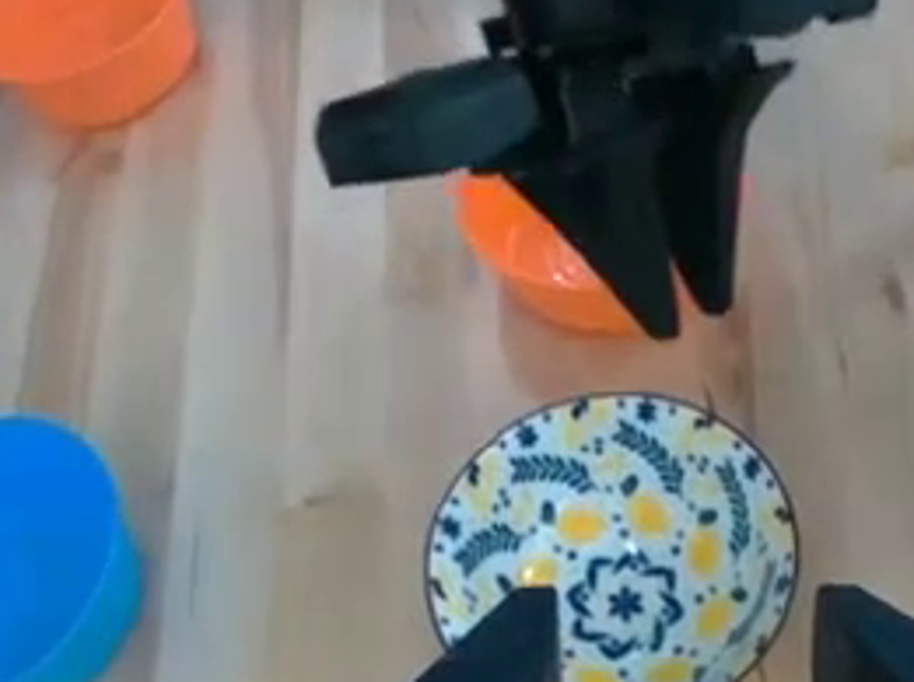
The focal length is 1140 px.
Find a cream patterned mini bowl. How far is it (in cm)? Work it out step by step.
Pixel: (614, 501)
Opposite edges: (475, 455), (762, 656)
Span in pixels = √((762 - 475)² + (656 - 455)²) = 350 px
Actual span ≈ 11.8 cm
Depth = focal length · actual span / span in pixels = 1140 · 11.8 / 350 = 38.4 cm
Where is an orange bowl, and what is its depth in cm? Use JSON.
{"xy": [75, 22], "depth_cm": 60.5}
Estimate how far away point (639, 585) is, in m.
0.408
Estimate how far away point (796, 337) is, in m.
0.465
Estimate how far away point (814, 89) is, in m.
0.533
